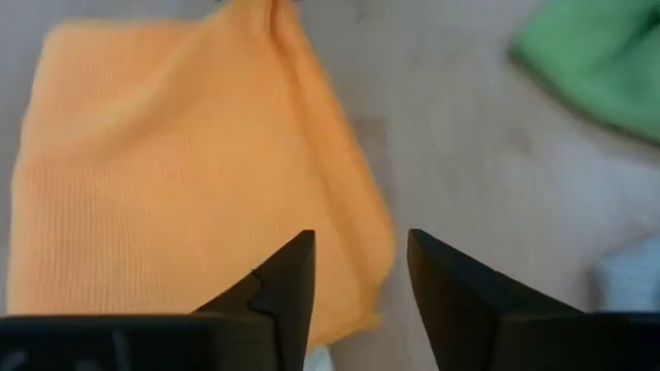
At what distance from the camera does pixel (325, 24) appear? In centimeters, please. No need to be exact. ~24 cm.
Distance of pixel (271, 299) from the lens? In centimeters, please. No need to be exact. ~6 cm.
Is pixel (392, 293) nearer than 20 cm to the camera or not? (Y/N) Y.
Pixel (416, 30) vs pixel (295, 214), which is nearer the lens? Pixel (295, 214).
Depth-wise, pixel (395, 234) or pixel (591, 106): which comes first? Pixel (395, 234).
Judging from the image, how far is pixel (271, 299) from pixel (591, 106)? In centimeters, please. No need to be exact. ~25 cm.
